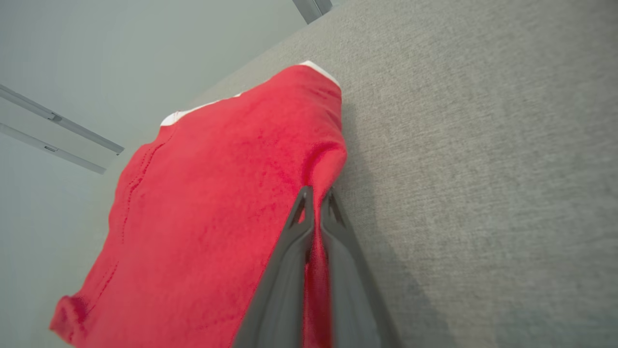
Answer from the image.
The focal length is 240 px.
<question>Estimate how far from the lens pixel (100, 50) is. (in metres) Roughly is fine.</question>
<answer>0.64 m.</answer>
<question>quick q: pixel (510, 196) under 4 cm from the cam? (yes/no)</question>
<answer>No.</answer>
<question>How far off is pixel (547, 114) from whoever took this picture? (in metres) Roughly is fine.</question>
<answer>0.10 m.</answer>
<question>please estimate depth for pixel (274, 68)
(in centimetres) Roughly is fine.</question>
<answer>26 cm.</answer>
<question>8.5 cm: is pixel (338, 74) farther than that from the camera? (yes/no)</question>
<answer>Yes.</answer>
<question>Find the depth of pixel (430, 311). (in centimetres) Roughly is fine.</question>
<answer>9 cm.</answer>
